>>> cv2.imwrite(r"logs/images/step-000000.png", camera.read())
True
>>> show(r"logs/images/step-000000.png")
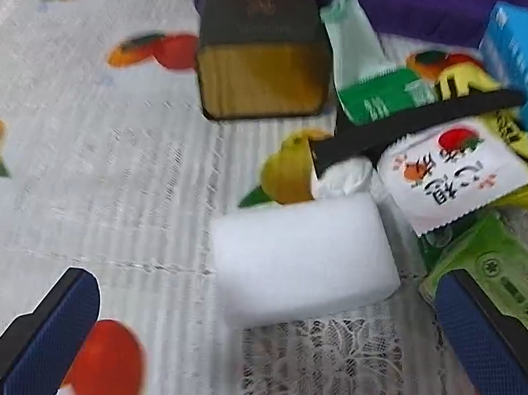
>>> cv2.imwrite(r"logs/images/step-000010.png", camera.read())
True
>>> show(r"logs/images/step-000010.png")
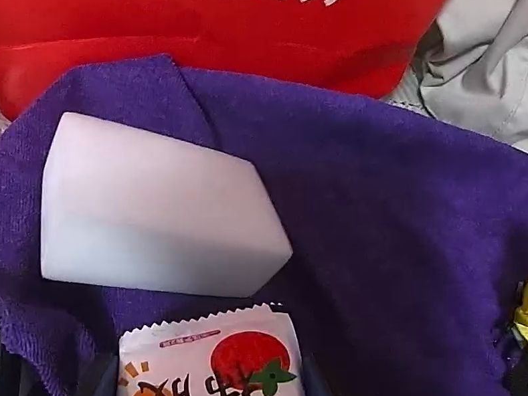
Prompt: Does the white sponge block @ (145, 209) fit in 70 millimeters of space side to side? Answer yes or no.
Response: yes

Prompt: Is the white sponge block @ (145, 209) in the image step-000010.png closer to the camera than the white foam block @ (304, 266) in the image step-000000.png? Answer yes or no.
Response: yes

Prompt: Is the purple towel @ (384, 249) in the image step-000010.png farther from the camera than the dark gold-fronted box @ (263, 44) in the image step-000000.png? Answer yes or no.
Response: no

